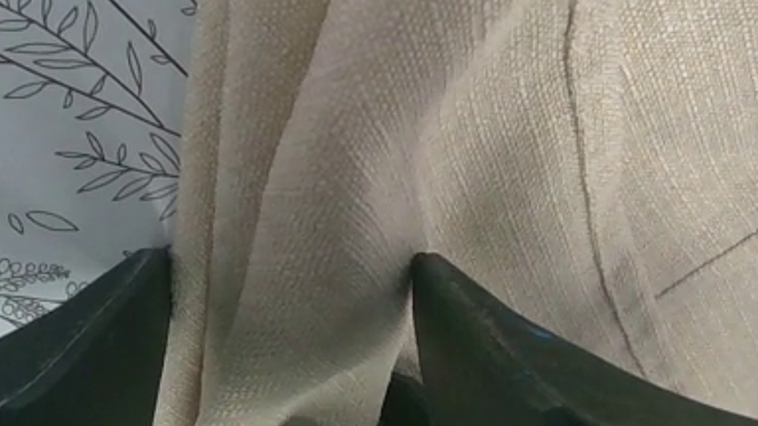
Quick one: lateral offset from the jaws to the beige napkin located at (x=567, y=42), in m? 0.046 m right
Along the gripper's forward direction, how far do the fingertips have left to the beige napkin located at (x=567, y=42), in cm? 1.7 cm
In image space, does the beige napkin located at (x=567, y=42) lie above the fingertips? yes
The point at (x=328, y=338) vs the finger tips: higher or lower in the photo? lower
